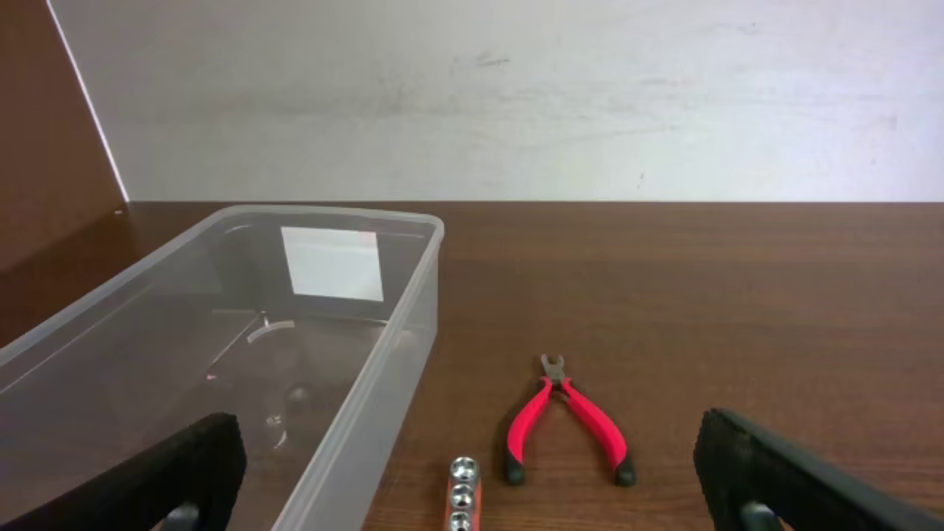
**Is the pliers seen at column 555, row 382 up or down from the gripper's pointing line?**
In gripper coordinates, the vertical direction toward the pliers seen at column 555, row 382 is down.

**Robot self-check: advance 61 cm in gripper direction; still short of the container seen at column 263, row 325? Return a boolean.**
false

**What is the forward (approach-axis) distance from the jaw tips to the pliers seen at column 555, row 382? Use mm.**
About 191 mm.

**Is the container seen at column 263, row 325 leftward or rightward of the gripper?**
Left.

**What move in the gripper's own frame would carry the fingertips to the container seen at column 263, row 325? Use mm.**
It's 181 mm to the left, 153 mm down and 275 mm forward in the gripper's frame.

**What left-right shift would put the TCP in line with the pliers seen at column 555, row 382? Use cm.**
5.6 cm to the right, more or less.

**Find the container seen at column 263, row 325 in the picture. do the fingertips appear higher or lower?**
In the picture, the fingertips appear lower than the container seen at column 263, row 325.

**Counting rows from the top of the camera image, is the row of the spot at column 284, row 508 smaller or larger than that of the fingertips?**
The row number is larger for the spot at column 284, row 508.

